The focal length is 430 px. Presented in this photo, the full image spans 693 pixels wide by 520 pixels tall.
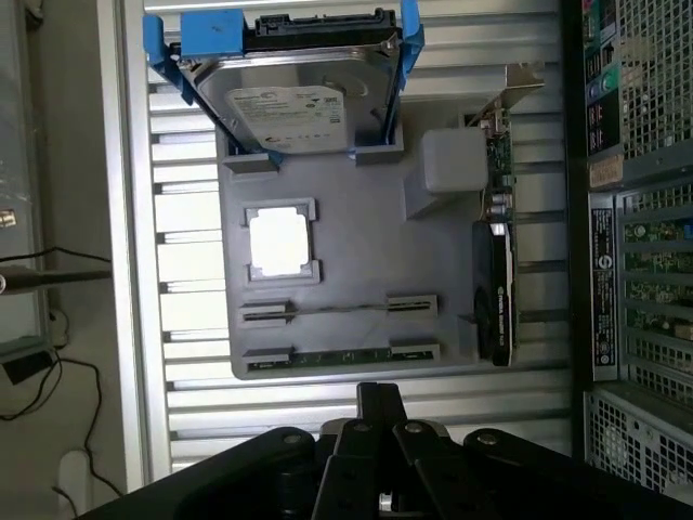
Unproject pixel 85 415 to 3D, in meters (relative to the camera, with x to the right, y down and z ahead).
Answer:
(-0.764, 0.441, 1.235)

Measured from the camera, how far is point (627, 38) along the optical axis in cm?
26.8

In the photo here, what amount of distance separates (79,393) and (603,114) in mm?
1426

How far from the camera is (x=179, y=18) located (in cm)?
34.0

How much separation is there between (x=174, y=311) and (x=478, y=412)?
25.6 centimetres

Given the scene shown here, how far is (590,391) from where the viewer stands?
32.1 cm

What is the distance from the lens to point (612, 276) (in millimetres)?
317

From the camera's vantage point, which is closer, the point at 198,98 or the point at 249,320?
the point at 198,98

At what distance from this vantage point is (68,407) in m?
1.24

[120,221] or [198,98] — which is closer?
[198,98]

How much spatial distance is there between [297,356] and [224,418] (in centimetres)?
8.4

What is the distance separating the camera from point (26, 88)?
1139mm

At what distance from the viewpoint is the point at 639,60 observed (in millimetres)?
258

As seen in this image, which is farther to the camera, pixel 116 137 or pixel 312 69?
pixel 116 137

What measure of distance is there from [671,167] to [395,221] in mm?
173

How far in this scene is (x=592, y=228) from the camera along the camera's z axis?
1.043 feet

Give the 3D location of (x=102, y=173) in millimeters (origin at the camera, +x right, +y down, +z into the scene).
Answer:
(-682, -255, 1185)

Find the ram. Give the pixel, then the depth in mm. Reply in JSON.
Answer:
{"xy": [341, 355], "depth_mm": 321}
